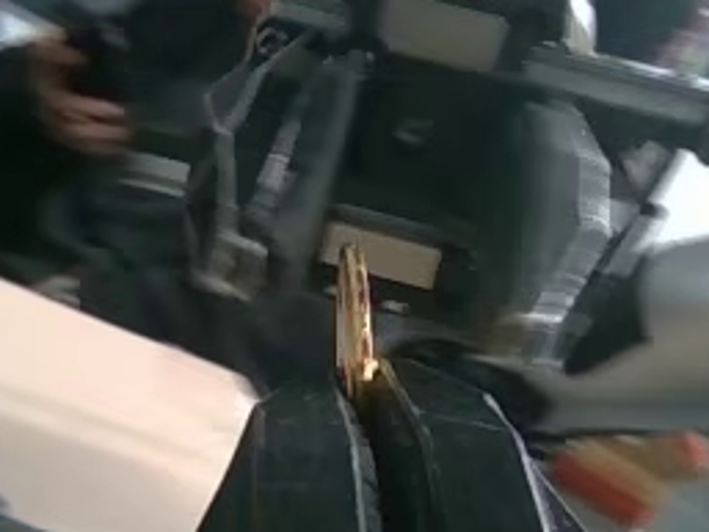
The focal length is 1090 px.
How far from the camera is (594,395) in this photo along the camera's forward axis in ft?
1.174

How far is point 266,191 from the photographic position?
0.525ft

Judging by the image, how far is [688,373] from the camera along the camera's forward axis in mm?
344

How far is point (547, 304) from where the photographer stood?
15.1cm

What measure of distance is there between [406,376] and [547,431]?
0.293 metres

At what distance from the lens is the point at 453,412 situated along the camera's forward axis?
79 mm

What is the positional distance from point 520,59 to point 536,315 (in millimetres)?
60

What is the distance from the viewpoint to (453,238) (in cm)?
19.2

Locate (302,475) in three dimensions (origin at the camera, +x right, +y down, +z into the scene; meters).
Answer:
(-0.003, 0.014, 0.071)

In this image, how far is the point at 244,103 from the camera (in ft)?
0.579

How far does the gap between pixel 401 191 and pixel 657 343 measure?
17.6cm

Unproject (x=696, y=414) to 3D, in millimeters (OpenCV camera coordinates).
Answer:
(107, 47, 352)

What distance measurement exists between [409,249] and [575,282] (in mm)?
42

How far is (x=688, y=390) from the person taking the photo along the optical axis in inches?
13.64

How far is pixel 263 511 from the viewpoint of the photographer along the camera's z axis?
2.65 inches

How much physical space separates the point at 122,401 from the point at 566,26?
1.376ft

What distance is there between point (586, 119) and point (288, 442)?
0.425 feet

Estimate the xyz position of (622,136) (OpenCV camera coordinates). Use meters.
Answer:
(0.046, -0.022, 0.196)
